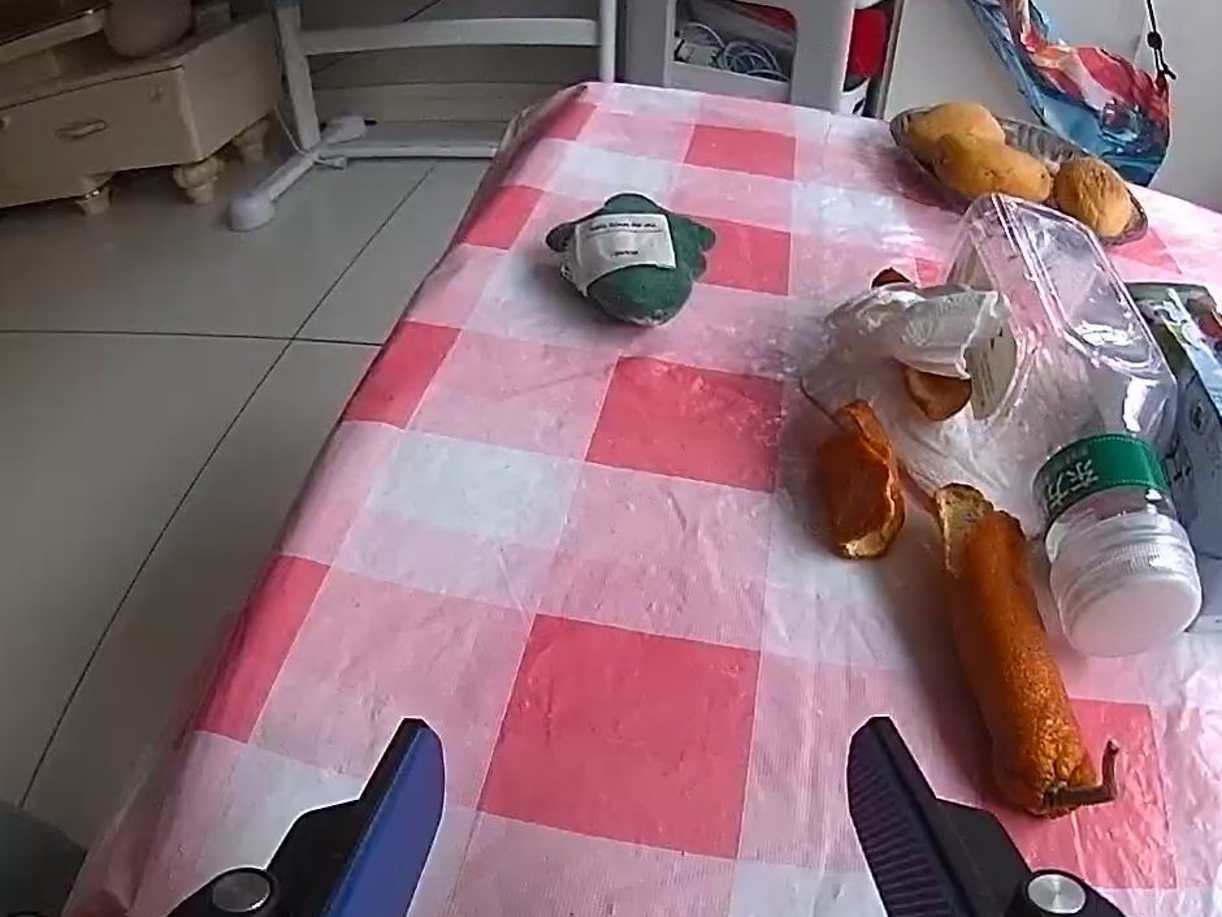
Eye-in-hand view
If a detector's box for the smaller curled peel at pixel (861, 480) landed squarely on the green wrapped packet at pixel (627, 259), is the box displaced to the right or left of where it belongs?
left

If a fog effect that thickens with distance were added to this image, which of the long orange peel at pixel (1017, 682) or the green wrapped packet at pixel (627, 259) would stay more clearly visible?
the long orange peel

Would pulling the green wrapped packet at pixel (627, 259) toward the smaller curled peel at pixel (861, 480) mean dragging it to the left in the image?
no

